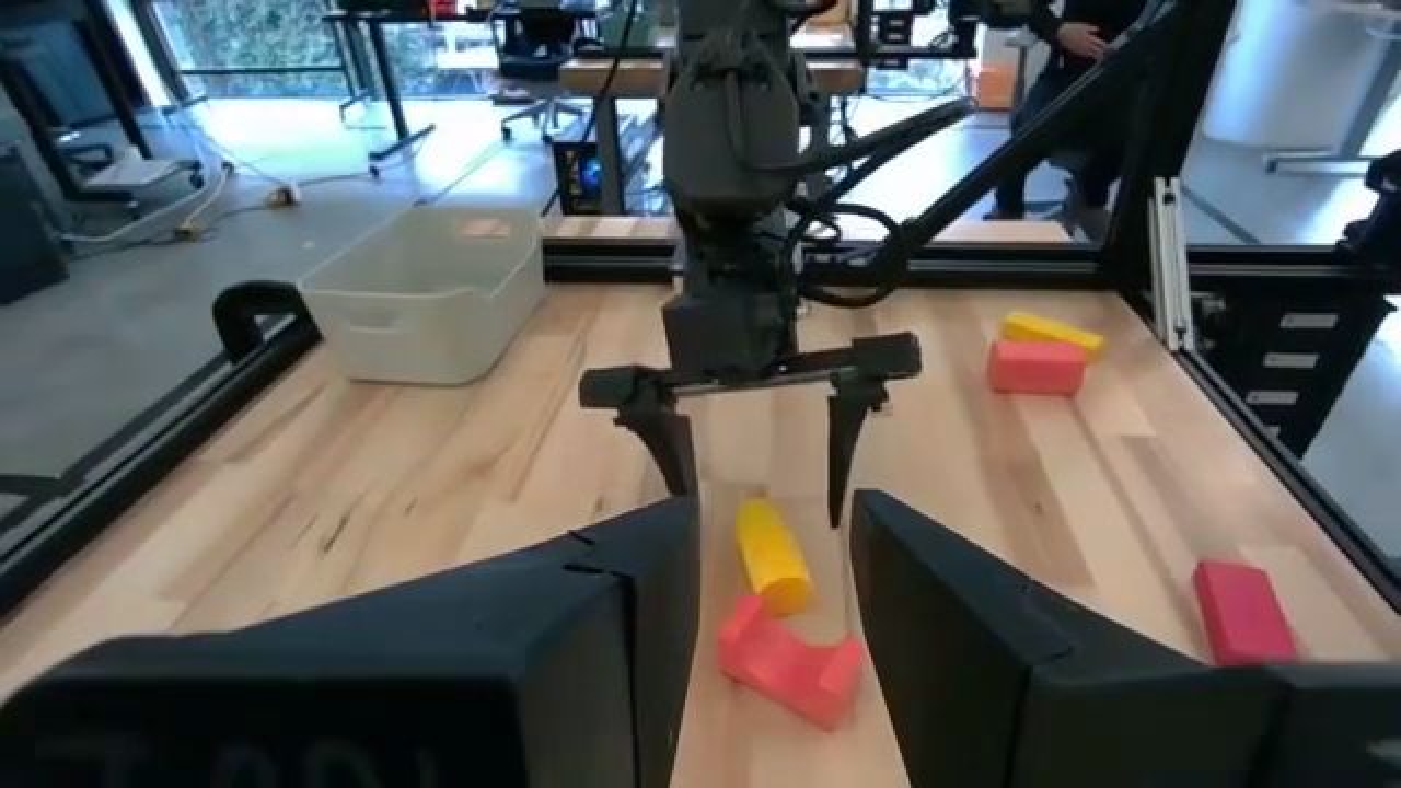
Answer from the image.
### hey which is further back, the small orange-red block at <1034, 368> or the red block at <804, 675>
A. the small orange-red block
B. the red block
A

### Tell me if the yellow block at <776, 565> would slide into a 6 centimetres opening without touching the sides.
A. Yes
B. No
A

